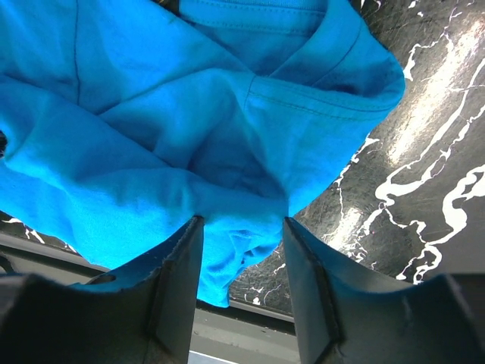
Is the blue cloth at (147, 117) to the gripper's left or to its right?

left

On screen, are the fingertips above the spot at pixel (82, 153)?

no

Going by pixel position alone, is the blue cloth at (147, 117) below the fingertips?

no

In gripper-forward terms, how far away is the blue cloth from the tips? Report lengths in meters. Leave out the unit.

0.049

